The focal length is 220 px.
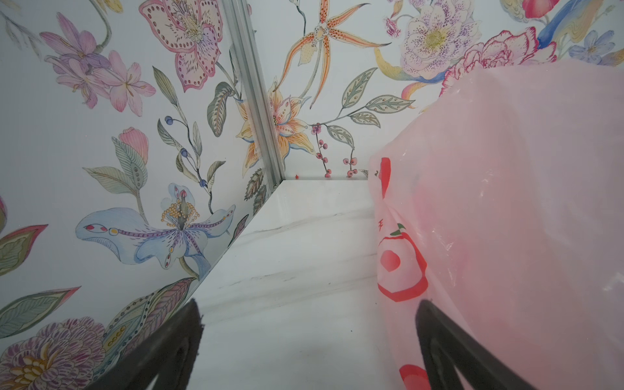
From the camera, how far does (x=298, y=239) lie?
347mm

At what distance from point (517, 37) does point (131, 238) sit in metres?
0.626

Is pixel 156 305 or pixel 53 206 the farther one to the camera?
pixel 156 305

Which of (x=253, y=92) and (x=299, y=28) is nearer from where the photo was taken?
(x=299, y=28)

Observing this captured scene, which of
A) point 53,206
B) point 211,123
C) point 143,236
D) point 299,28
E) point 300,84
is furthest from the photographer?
point 300,84

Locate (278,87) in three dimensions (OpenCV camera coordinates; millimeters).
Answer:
(-67, -213, 486)

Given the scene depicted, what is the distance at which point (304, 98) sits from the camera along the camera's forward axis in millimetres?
483

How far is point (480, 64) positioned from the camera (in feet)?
1.224

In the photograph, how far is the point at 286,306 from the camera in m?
0.252

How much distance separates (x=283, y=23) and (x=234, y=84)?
14.5cm

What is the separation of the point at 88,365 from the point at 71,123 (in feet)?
0.790

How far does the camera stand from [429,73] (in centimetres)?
39.9

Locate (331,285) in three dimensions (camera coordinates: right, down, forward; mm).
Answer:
(27, 109, 266)

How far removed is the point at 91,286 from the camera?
0.784ft

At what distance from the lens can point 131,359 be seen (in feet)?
0.198

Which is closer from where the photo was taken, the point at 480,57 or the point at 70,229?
the point at 70,229

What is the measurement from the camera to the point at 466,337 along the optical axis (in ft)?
0.227

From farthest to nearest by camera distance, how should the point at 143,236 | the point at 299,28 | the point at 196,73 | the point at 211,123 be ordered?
the point at 299,28 → the point at 211,123 → the point at 196,73 → the point at 143,236

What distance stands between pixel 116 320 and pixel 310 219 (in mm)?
282

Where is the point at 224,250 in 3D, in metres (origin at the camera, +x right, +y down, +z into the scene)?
(-0.166, 0.110, 0.428)

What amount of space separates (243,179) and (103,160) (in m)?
0.251

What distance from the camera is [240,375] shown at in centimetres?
20.1

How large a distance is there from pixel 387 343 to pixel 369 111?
0.387 meters
